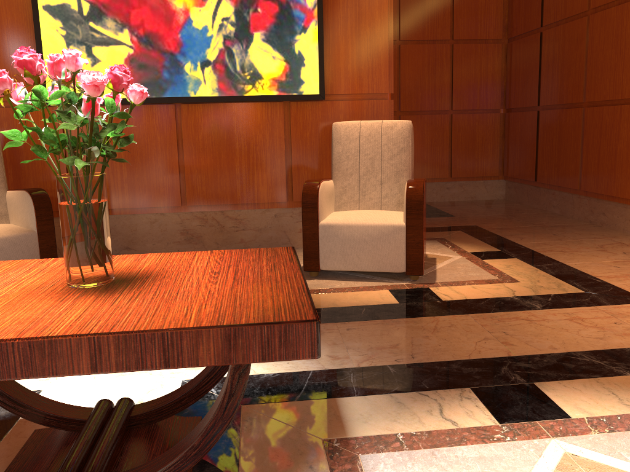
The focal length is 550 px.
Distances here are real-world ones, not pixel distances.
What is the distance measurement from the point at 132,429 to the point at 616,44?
15.1 ft

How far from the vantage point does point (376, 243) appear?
3.25 metres

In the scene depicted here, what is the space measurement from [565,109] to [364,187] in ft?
9.02

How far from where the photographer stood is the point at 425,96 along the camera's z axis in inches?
251

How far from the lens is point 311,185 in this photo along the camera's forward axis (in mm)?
3356

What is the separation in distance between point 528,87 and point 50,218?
4922 millimetres

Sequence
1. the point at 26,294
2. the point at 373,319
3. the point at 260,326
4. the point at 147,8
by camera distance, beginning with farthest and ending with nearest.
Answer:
the point at 147,8 → the point at 373,319 → the point at 26,294 → the point at 260,326

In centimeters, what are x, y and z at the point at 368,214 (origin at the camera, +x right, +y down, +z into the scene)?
(33, 0, 339)

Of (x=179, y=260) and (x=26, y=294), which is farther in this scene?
(x=179, y=260)

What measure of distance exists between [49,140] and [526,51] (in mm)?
5715

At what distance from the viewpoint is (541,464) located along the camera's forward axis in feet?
4.88

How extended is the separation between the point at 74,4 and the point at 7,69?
66 centimetres

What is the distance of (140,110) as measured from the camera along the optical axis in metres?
3.96

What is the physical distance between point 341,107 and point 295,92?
14.5 inches

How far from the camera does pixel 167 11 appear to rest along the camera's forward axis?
12.5ft

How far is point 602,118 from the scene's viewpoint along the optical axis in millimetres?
4684

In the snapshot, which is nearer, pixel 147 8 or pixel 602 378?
pixel 602 378

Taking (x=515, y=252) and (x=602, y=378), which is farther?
(x=515, y=252)

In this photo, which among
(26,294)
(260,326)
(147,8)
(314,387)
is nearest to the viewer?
(260,326)

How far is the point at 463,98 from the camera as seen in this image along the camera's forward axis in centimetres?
642

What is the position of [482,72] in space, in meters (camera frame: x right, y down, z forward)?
(1.96, -1.66, 6.39)

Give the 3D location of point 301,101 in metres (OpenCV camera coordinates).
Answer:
(-0.10, -0.85, 4.09)

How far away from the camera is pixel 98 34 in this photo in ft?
12.4
